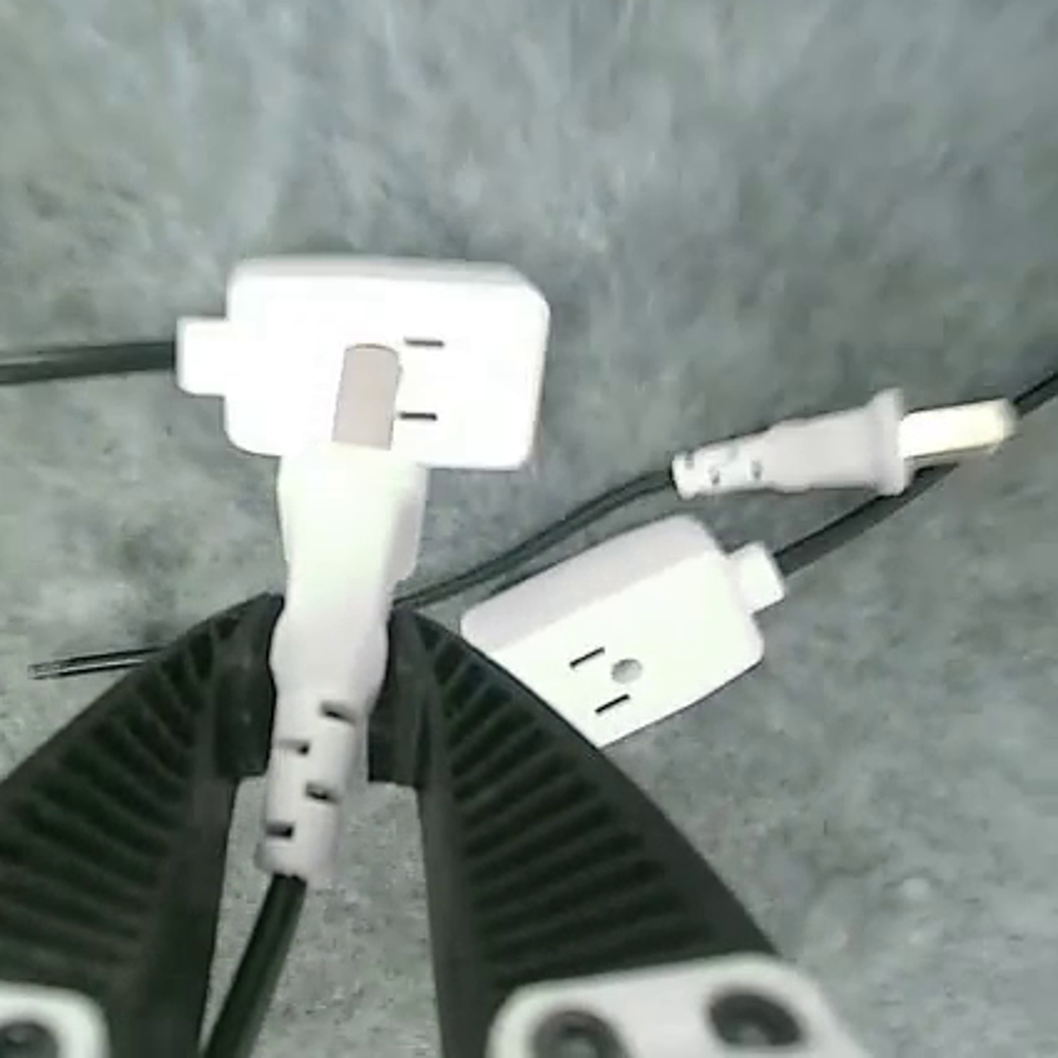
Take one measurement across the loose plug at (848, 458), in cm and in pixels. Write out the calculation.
Real size ≈ 1.4 cm
Endpoints: (834, 411), (857, 487)
Size in the image = √((857 - 834)² + (487 - 411)²) = 79 px
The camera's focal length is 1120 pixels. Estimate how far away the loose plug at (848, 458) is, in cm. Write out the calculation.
Depth = focal length × real size / size in the image = 1120 × 1.4 / 79 = 19.8 cm
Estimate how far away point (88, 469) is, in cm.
20.7
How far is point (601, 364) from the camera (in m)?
0.201
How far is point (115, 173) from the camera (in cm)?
18.4
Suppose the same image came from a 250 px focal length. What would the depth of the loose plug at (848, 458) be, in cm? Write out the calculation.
Depth = focal length × real size / size in the image = 250 × 1.4 / 79 = 4.4 cm
